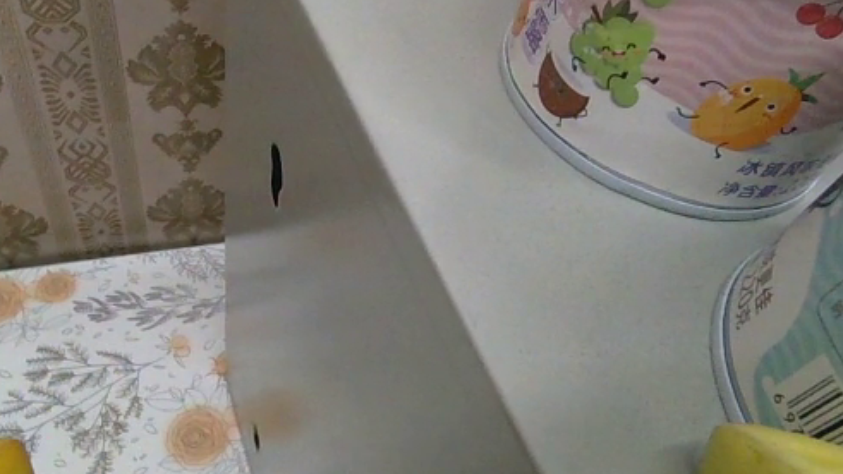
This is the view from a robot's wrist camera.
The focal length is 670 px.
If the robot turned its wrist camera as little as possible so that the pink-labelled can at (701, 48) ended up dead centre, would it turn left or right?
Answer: Right
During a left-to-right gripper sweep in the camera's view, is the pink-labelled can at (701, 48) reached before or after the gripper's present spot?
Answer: After
